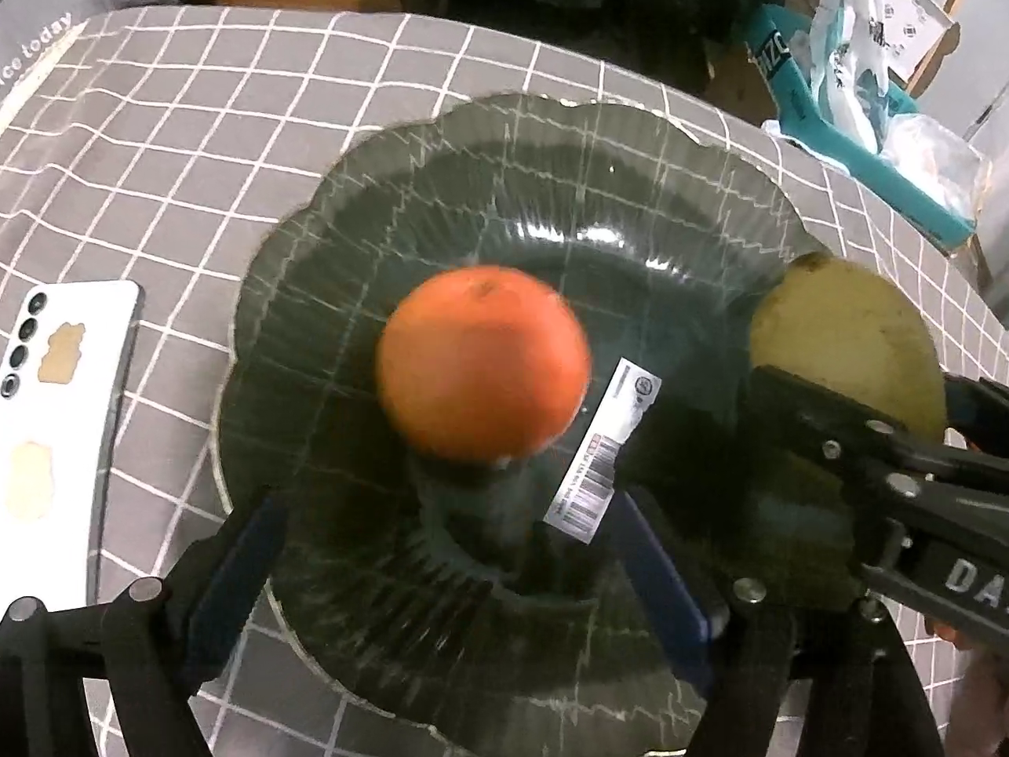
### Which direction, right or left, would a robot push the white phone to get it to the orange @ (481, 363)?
right

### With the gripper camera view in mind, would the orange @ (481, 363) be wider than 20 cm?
Nope

